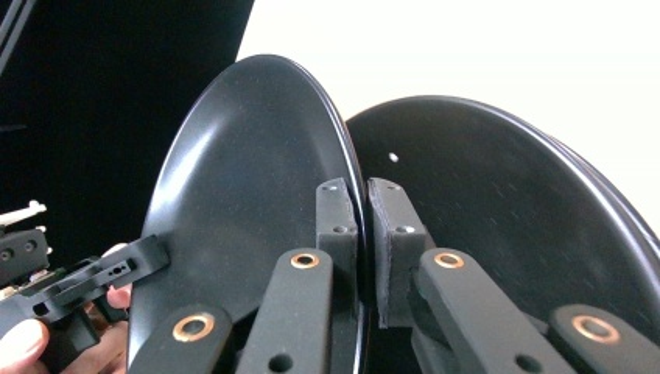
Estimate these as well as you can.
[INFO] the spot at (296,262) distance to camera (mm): 70
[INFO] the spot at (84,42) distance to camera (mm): 794
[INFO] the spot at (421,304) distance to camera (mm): 71
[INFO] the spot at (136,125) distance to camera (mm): 923
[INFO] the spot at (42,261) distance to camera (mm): 257
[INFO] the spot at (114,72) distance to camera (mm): 846
